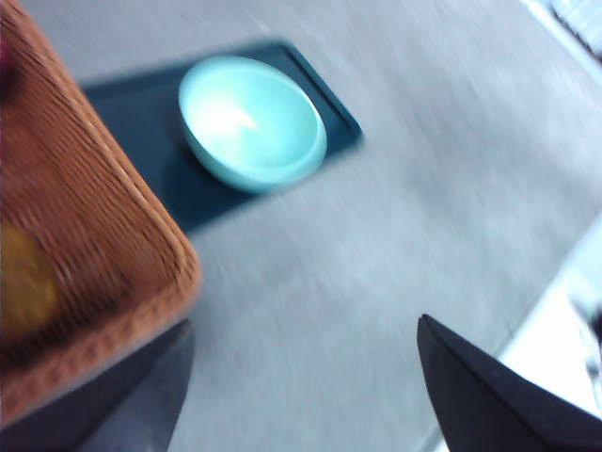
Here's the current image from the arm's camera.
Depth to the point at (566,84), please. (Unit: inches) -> 29.6
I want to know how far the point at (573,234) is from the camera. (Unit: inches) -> 21.8
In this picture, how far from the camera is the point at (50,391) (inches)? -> 8.4
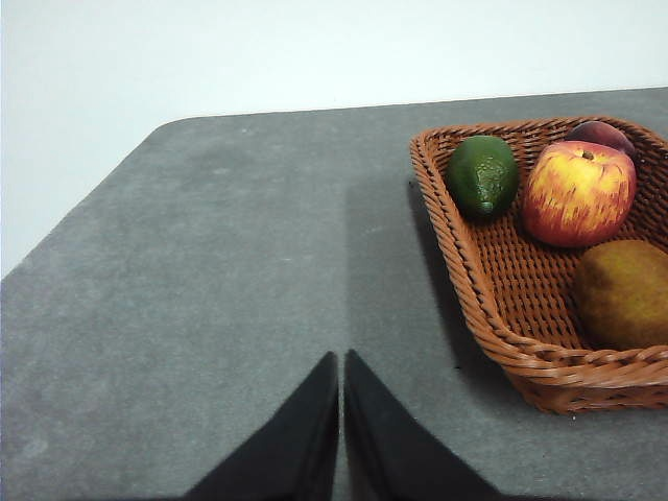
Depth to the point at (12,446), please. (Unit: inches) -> 9.6
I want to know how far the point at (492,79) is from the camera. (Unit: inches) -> 26.9
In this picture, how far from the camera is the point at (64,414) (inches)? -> 10.2
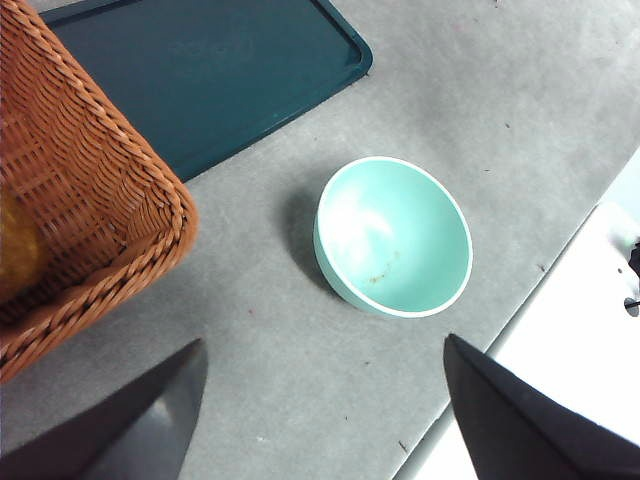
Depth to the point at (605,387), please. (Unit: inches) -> 16.0
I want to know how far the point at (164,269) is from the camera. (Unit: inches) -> 9.6
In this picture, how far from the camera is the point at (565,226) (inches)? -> 18.3
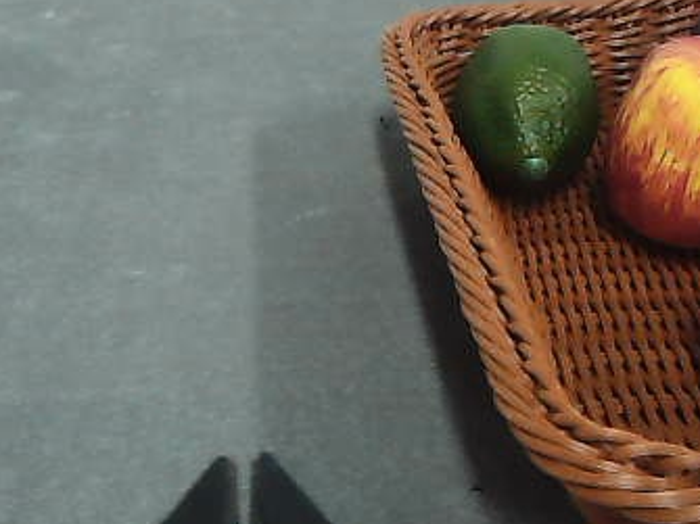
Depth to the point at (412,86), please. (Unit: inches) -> 14.5
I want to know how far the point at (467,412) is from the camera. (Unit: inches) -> 11.9
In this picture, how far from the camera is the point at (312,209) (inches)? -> 16.0
